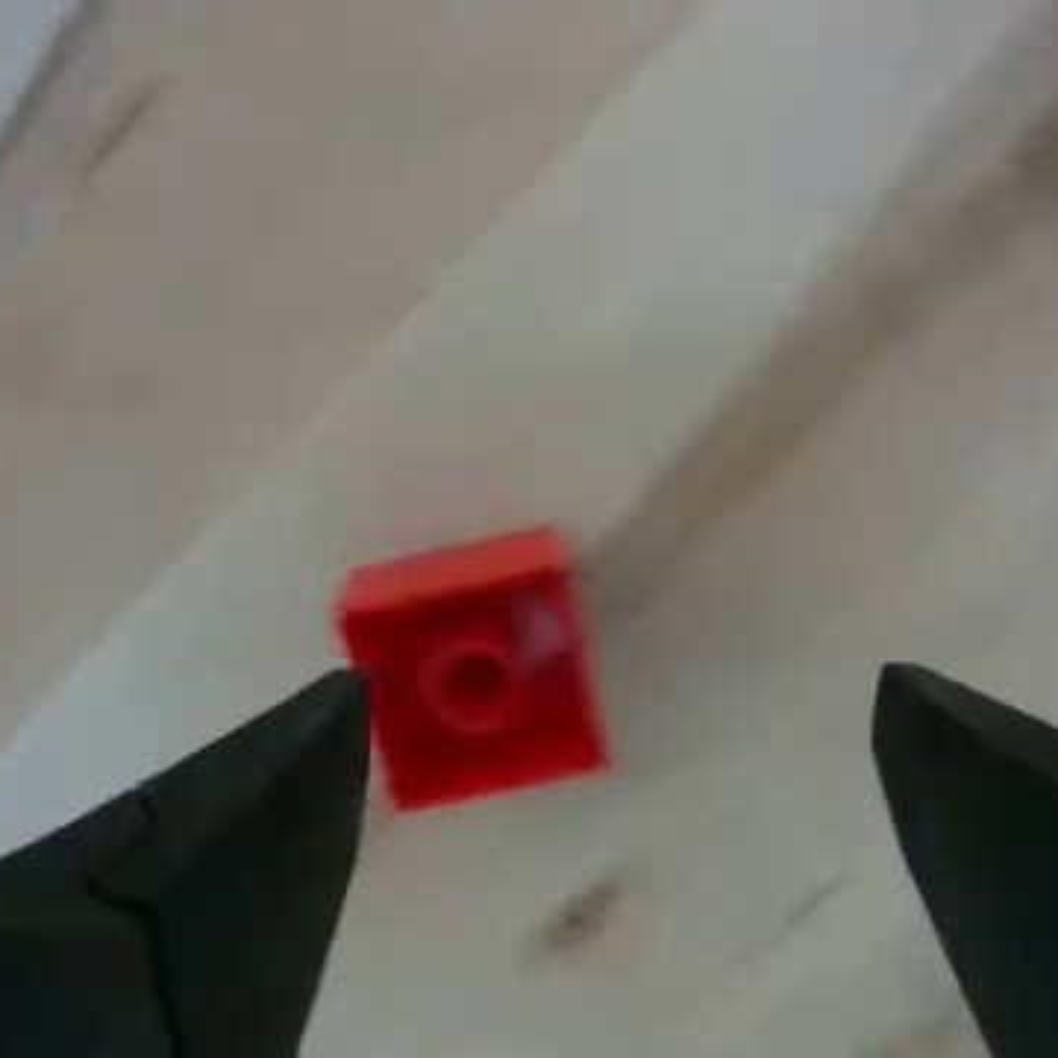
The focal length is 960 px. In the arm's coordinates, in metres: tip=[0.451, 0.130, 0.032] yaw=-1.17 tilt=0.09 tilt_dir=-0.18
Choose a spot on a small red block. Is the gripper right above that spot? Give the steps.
Small red block: pixel (459, 615)
Where the gripper would land: (594, 588)
Error right in the image: about -0.020 m
Error up in the image: about 0.002 m
Image right, in the arm's axes = (cos(yaw), sin(yaw)) = (cos(-1.17), sin(-1.17)) = (0.390, -0.921)
Image up, in the arm's axes = (-sin(yaw), cos(yaw)) = (0.921, 0.390)
Move = error right * image right + error up * image up = -0.020 * (0.390, -0.921) + 0.002 * (0.921, 0.390) = (-0.006, 0.019) m
New position = tip + move = (0.451, 0.130) + (-0.006, 0.019) = (0.445, 0.149) m
Length of the move = sqrt((-0.006)^2 + 0.019^2) = 0.01992 m
Lined up (within 0.02 m)? 0.01992 < 0.02, so yes
